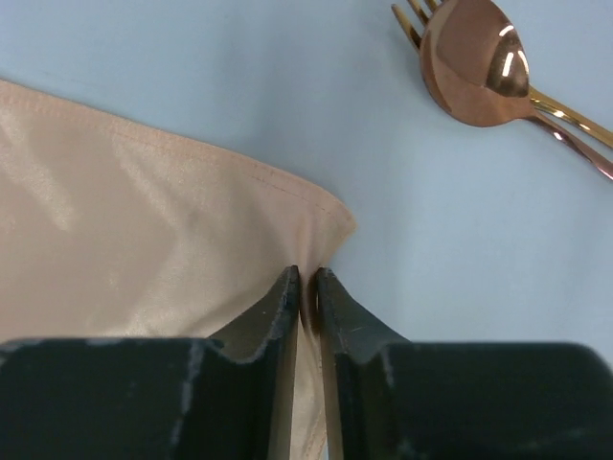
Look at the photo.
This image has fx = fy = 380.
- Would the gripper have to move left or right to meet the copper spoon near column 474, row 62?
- Right for the copper spoon near column 474, row 62.
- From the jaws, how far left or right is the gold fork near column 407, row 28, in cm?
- It's 4.0 cm right.
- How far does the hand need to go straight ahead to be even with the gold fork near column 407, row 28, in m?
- Around 0.077 m to go.
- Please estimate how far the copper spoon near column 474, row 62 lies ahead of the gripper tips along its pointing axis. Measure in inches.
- 2.4 in forward.
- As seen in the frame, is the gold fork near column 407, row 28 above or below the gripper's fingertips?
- The gold fork near column 407, row 28 appears above the gripper's fingertips in the frame.
